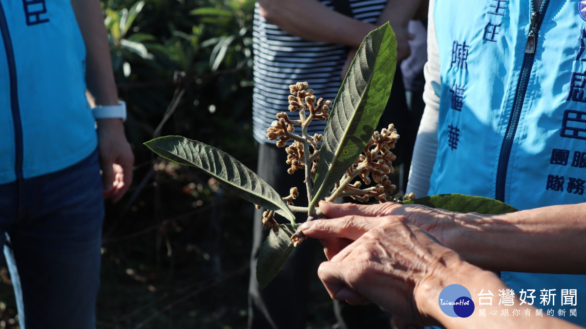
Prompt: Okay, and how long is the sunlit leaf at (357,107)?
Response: Maybe 7.5 inches.

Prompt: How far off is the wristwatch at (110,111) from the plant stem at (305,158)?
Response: Straight line: 22.5 inches.

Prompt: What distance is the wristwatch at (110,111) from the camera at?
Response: Depth: 50.4 inches.

